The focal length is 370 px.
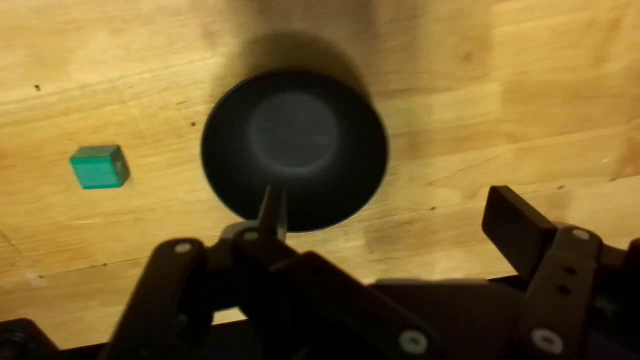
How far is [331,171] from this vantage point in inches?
14.66

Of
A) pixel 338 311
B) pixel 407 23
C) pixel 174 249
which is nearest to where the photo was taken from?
pixel 338 311

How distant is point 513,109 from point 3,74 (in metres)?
0.480

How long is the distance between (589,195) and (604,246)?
0.388 m

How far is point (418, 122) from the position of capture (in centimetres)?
37.2

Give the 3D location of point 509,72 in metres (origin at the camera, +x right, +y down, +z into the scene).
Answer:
(0.179, -0.104, 0.351)

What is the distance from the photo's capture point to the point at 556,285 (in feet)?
0.281

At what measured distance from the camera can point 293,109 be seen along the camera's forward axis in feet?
1.141

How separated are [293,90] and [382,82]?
0.085 meters

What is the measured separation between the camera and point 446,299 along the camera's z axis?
0.090 metres

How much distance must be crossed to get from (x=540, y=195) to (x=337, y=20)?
309 millimetres

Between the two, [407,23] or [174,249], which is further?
[407,23]

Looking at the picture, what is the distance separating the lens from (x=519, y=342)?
0.071 metres

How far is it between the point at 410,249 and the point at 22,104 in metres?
0.434

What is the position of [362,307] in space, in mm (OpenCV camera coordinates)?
(8, 26, 76)

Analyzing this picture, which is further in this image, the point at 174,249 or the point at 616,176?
the point at 616,176

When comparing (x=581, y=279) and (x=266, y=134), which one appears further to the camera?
(x=266, y=134)

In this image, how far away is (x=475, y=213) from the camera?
1.435 ft

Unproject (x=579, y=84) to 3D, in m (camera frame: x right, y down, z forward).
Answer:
(0.253, -0.096, 0.361)

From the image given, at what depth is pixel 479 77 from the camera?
35.2 cm

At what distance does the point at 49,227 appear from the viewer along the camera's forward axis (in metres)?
0.409

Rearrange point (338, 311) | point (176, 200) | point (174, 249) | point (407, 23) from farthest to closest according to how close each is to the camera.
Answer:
point (176, 200) → point (407, 23) → point (174, 249) → point (338, 311)

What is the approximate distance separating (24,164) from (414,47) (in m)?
0.398
